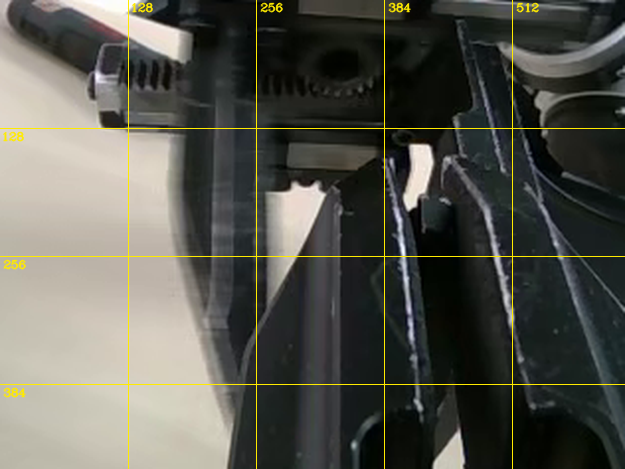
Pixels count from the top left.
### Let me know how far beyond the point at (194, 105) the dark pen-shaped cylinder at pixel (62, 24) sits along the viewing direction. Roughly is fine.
About 43 centimeters

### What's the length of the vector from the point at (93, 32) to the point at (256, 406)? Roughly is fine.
About 54 centimeters

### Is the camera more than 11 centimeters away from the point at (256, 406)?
Nope

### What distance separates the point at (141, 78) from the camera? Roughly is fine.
About 15 centimeters

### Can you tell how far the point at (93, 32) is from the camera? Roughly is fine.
About 56 centimeters

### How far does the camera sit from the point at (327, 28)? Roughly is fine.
About 13 centimeters

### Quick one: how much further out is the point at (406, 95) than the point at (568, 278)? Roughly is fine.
About 8 centimeters

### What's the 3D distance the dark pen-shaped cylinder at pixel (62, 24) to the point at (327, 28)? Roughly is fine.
About 48 centimeters

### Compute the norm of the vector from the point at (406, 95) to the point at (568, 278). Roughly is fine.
About 9 centimeters

